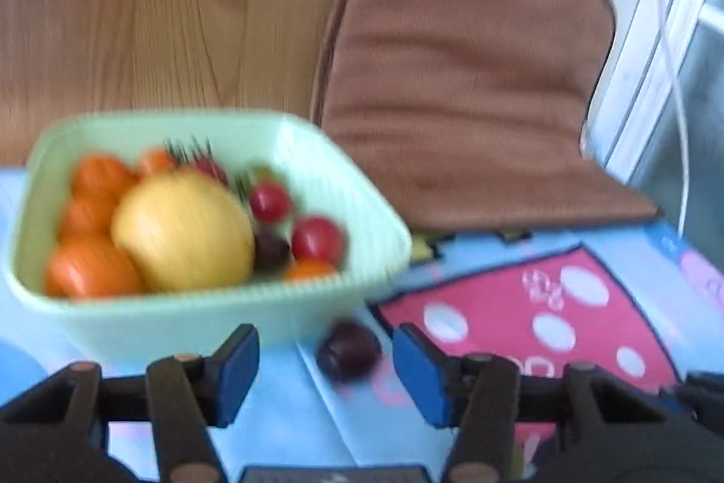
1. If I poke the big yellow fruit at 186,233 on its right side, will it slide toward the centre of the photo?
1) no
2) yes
1
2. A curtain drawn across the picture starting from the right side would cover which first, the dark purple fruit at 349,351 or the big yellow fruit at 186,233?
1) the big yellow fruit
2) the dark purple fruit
2
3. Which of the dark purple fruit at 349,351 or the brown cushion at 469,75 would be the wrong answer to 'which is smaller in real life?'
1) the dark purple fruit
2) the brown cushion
2
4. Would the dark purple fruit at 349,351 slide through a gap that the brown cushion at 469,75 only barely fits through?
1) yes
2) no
1
